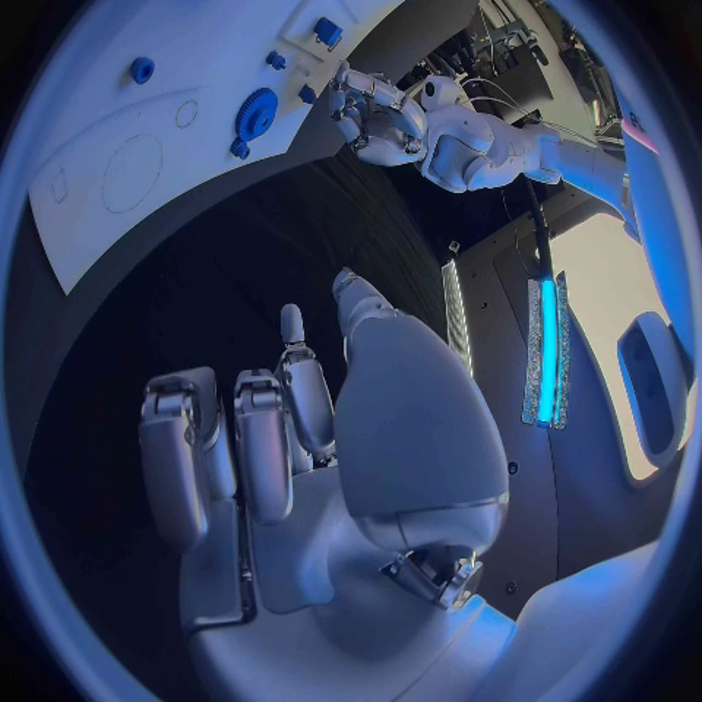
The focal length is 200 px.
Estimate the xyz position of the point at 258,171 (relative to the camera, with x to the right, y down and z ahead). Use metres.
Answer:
(-0.170, -0.280, 0.304)

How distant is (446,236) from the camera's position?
2511 millimetres

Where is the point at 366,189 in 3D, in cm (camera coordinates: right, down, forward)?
(19.2, -117.5, 156.5)

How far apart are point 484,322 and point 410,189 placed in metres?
1.781

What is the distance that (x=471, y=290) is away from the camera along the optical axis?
2.037 meters

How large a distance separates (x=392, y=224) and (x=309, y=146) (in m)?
1.625

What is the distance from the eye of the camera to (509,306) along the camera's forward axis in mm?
1474

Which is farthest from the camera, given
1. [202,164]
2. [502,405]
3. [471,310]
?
[471,310]

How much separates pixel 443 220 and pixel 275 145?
113.93 inches

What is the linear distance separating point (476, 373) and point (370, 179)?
181.1cm

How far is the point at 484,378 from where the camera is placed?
1399mm

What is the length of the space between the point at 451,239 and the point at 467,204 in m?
0.493

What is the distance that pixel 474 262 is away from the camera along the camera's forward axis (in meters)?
2.217

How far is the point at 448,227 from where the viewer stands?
2428 millimetres

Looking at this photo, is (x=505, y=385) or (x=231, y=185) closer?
(x=231, y=185)

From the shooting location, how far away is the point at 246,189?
0.311m

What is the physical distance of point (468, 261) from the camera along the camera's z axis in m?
2.342

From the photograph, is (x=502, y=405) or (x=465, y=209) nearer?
(x=502, y=405)

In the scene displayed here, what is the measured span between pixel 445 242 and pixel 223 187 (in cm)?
307.4

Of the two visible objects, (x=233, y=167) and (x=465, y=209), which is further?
(x=465, y=209)

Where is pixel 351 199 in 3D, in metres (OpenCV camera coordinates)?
(0.048, -0.892, 1.296)

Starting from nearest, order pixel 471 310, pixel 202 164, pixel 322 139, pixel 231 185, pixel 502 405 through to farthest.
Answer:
pixel 202 164
pixel 231 185
pixel 322 139
pixel 502 405
pixel 471 310

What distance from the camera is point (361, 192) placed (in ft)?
4.850
